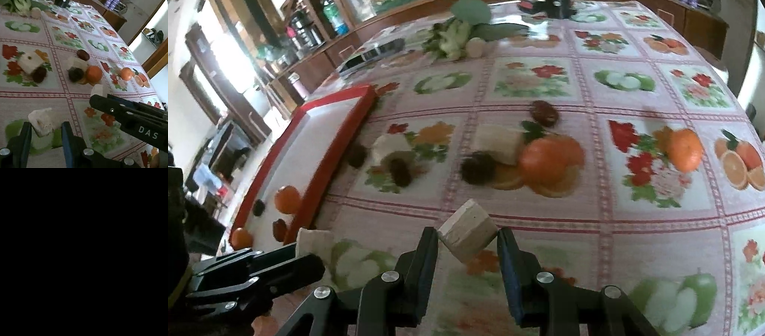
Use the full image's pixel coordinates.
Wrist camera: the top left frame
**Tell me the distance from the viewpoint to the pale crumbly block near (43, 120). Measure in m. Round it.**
approximately 0.11 m

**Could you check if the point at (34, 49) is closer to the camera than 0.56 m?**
yes

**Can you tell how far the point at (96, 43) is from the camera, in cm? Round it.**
approximately 43 cm

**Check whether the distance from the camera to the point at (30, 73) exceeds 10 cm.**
yes

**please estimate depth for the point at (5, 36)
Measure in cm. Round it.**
approximately 22 cm

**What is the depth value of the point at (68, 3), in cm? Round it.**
approximately 51 cm

